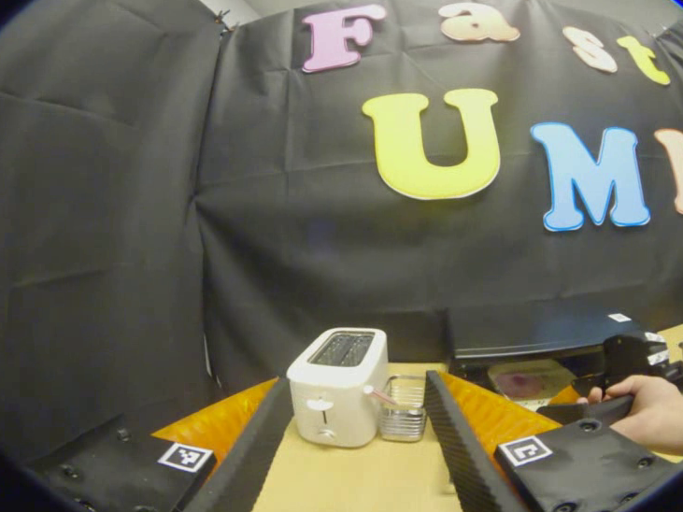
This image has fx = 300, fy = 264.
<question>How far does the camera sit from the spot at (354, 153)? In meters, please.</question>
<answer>Estimated at 0.716 m.</answer>
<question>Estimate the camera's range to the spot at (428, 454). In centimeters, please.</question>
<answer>The spot at (428, 454) sits about 36.6 cm away.</answer>
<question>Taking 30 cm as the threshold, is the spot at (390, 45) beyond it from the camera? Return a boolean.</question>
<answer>true</answer>
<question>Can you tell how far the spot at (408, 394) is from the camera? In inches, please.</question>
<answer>Roughly 18.9 in from the viewpoint.</answer>
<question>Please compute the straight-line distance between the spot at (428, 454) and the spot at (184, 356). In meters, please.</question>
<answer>It's about 0.602 m.</answer>
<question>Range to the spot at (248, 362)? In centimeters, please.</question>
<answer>Estimated at 83.0 cm.</answer>
